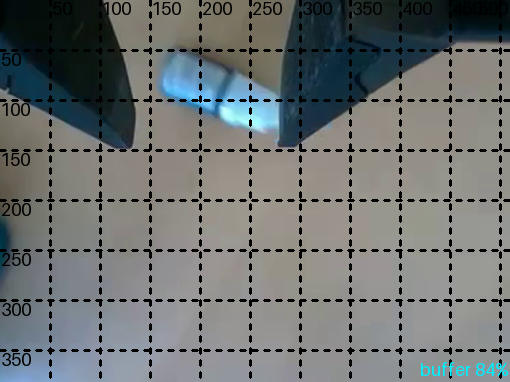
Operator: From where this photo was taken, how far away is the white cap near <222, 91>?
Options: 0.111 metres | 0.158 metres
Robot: 0.158 metres
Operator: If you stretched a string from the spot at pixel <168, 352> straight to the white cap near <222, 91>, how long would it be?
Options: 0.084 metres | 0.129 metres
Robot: 0.129 metres
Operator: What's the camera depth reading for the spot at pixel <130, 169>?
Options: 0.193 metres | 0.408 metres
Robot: 0.193 metres
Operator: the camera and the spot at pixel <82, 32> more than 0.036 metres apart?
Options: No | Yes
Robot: Yes
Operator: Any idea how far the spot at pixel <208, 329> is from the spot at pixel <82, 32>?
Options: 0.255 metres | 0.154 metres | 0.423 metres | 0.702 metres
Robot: 0.154 metres
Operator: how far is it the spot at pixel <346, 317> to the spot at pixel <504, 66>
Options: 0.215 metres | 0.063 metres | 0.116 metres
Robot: 0.116 metres
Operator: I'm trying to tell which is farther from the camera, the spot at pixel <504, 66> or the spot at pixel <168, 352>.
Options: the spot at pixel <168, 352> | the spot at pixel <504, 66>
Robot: the spot at pixel <168, 352>
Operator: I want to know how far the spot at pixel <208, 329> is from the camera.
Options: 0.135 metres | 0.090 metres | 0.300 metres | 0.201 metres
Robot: 0.201 metres
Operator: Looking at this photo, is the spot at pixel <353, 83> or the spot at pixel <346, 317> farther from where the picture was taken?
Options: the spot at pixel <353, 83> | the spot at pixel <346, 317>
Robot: the spot at pixel <346, 317>
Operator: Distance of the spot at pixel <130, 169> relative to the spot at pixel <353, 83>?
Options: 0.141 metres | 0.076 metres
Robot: 0.141 metres
